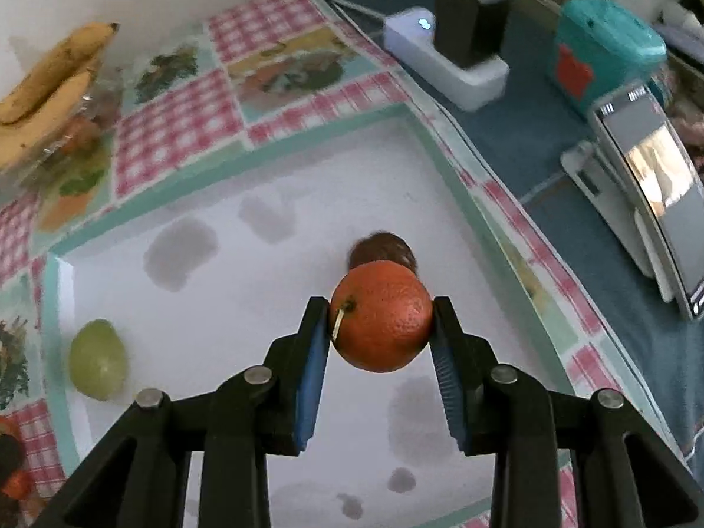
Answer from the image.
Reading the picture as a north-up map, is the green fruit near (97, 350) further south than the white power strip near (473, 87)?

yes

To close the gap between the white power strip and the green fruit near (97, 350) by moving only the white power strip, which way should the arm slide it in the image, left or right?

left

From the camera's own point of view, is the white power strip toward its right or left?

right

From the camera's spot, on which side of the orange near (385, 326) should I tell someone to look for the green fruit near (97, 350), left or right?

left

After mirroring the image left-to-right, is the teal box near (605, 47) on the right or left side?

left

